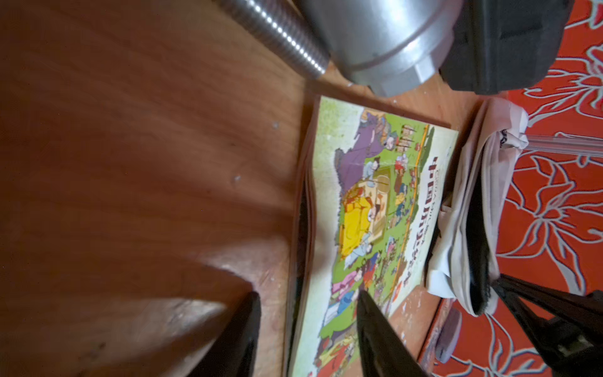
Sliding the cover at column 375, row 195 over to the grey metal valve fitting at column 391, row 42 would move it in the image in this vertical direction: up.
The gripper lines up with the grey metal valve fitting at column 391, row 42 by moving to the right.
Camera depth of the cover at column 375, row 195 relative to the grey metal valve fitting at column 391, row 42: farther.
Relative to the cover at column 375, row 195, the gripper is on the left.
